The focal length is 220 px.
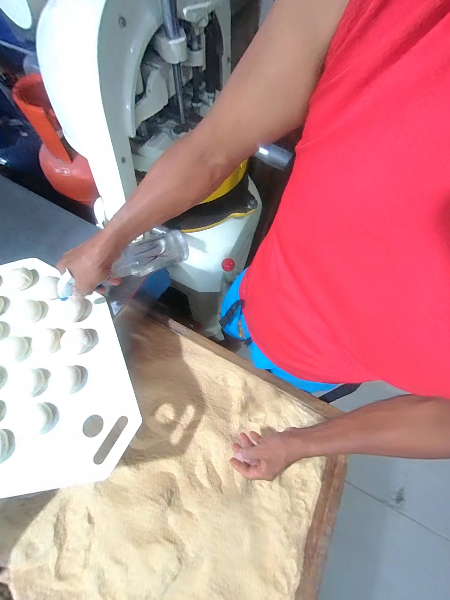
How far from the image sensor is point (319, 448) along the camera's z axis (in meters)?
0.372

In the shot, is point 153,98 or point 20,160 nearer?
point 153,98

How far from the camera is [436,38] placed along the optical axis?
0.107 metres

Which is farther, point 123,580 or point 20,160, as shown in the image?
point 20,160

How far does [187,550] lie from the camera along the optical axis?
0.441 m

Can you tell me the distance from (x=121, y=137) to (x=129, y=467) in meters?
0.667

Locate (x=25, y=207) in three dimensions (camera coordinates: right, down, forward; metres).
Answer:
(-0.505, -0.234, 0.559)

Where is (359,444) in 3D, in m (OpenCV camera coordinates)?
(0.209, 0.224, 0.342)

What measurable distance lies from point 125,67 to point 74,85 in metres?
0.138

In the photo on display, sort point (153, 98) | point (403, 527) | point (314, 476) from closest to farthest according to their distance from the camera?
point (153, 98), point (314, 476), point (403, 527)

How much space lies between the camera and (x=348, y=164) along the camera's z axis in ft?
0.504

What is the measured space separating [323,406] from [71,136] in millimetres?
830

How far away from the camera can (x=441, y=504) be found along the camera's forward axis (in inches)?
45.86

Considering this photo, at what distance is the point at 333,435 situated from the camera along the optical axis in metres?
0.370

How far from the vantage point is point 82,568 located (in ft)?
1.430

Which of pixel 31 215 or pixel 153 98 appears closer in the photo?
pixel 153 98

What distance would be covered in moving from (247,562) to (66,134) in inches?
37.79

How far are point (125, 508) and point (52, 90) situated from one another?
854mm

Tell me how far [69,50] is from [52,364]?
0.551 meters

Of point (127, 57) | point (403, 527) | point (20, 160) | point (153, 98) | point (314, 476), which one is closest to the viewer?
point (127, 57)

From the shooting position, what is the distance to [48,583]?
1.396ft

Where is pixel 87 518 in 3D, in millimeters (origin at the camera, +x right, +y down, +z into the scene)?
(-280, 446, 450)

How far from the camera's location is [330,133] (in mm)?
154
